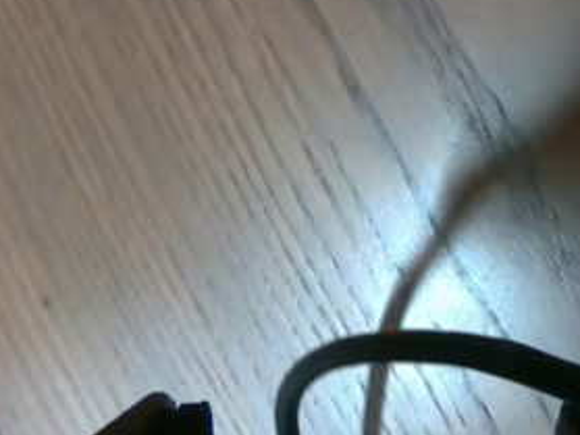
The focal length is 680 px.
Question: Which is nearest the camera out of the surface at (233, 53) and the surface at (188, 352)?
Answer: surface at (233, 53)

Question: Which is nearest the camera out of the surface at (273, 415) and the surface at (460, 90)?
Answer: surface at (460, 90)

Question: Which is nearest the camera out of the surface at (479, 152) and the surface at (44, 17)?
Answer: surface at (479, 152)

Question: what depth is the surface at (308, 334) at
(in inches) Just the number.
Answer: 6.2

